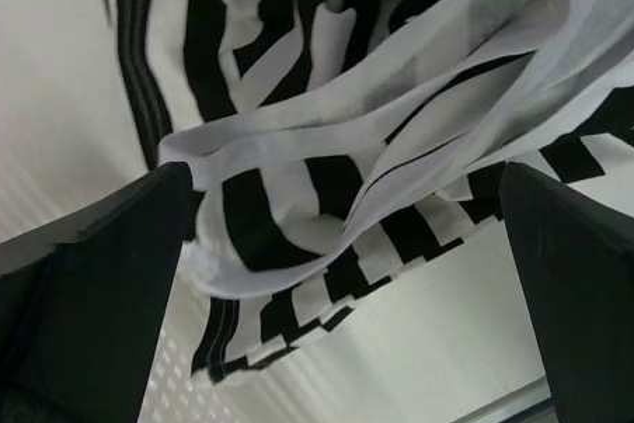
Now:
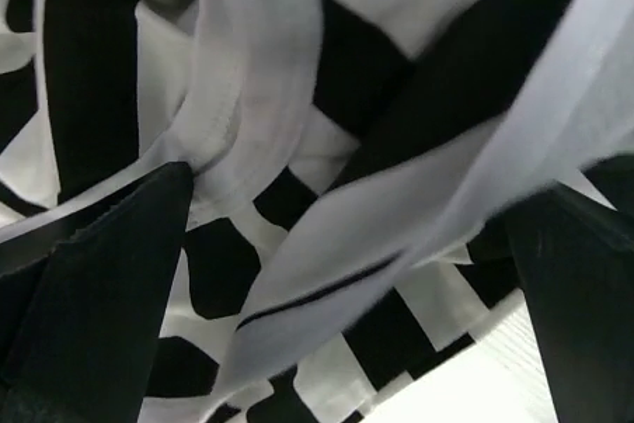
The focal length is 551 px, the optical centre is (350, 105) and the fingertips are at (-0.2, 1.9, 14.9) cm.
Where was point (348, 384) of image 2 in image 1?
[386, 257]
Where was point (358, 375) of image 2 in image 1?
[393, 253]
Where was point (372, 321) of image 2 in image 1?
[401, 223]
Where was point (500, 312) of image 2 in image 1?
[480, 226]
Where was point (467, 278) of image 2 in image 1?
[463, 207]
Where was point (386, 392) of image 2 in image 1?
[409, 266]
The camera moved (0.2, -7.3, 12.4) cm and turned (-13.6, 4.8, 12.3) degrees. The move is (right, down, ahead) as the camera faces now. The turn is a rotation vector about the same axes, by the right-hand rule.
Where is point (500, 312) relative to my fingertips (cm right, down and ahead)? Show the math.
Same point in image 1: (480, 226)
Lens distortion: small
Corrected for the turn = (480, 226) rotated by (13.6, -4.8, -12.3) degrees = (439, 69)
Disparity in y = 69 - 312 = -243 px
Pixels from centre = 69 - 105 = -36 px
Depth = (focal length * move down - pixels from centre * move ahead) / disparity = (551 * (-7.3) - (-36) * 12.4) / (-243) = (-4022.3 - (-446.4)) / (-243) = -3575.9 / (-243) = 14.7 cm
Right of the camera = (x - centre x) * depth / focal length = (500 - 350) * 14.7 / 551 = 4.0 cm
Down from the camera = (y - centre y) * depth / focal length = (312 - 105) * 14.7 / 551 = 5.5 cm
Offset = (right, down, depth) - fingertips = (4.0, 5.5, 14.7) - (-0.2, 1.9, 14.9) = (4.2, 3.6, -0.2) cm
Between the fingers? no
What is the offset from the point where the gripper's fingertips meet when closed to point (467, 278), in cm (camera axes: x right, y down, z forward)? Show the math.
Same point in image 1: (463, 207)
Lens distortion: small
Corrected for the turn = (463, 207) rotated by (13.6, -4.8, -12.3) degrees = (420, 55)
Disparity in y = 55 - 278 = -223 px
Pixels from centre = 55 - 105 = -50 px
Depth = (focal length * move down - pixels from centre * move ahead) / disparity = (551 * (-7.3) - (-50) * 12.4) / (-223) = (-4022.3 - (-620)) / (-223) = -3402.3 / (-223) = 15.3 cm
Right of the camera = (x - centre x) * depth / focal length = (467 - 350) * 15.3 / 551 = 3.2 cm
Down from the camera = (y - centre y) * depth / focal length = (278 - 105) * 15.3 / 551 = 4.8 cm
Offset = (right, down, depth) - fingertips = (3.2, 4.8, 15.3) - (-0.2, 1.9, 14.9) = (3.4, 2.9, 0.4) cm
Between the fingers? no
